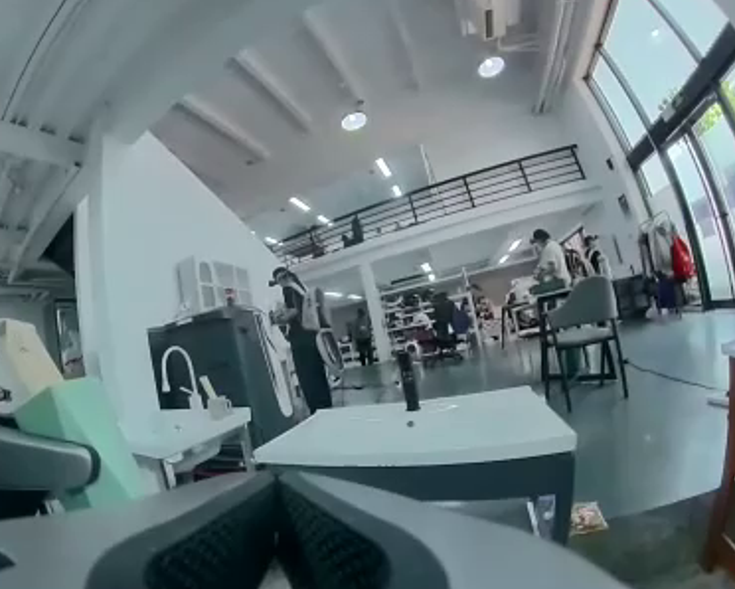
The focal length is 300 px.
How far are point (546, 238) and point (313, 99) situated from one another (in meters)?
5.067

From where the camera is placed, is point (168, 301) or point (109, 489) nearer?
point (109, 489)

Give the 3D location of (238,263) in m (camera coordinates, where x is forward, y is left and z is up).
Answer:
(3.731, 1.701, 0.441)

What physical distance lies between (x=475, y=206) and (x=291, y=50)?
4.427 m

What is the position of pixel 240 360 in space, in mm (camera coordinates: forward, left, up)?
(1539, 707, -371)

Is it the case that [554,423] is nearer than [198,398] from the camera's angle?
Yes

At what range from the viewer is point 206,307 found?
8.968ft

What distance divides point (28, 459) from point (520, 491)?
2.226ft

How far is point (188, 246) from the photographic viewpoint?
294.1 cm

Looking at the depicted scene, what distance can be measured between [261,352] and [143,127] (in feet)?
5.591

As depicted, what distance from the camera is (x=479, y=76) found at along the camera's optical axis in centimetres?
574.7

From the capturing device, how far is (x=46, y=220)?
172.4 cm

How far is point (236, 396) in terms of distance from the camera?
150.4 centimetres

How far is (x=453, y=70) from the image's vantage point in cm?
556.1

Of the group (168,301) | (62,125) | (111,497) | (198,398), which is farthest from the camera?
(168,301)

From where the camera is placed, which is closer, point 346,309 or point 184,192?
point 184,192

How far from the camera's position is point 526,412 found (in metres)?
0.663

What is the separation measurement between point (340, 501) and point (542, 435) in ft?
1.882

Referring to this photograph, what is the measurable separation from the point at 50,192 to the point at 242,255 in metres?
2.480

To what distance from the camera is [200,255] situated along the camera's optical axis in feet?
10.167

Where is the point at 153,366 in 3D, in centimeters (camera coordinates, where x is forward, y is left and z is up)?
(143.9, 126.4, -42.0)

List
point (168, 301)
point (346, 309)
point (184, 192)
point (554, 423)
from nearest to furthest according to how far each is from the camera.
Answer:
point (554, 423)
point (168, 301)
point (184, 192)
point (346, 309)

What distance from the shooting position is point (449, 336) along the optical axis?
536.9 cm
